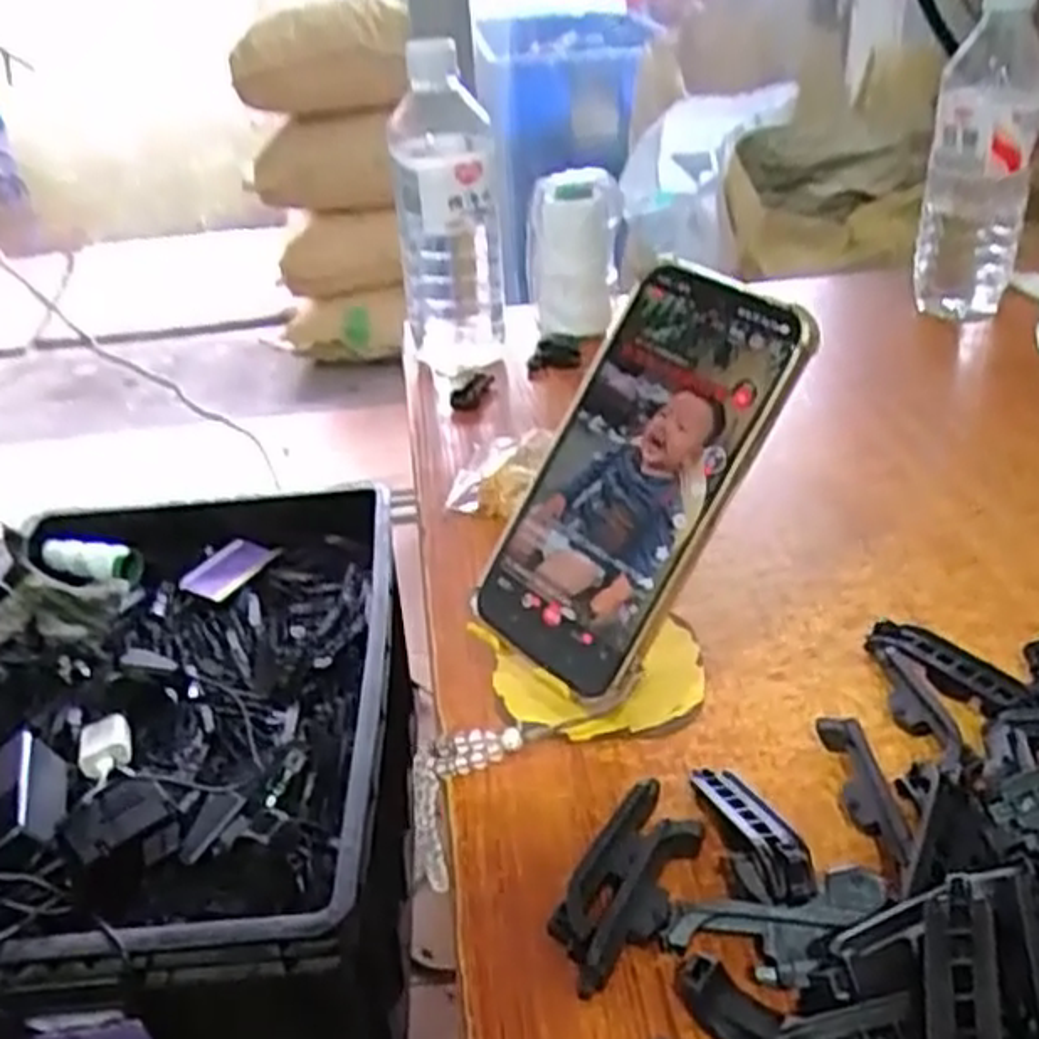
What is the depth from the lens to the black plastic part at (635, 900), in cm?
35.6
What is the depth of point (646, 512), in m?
0.403
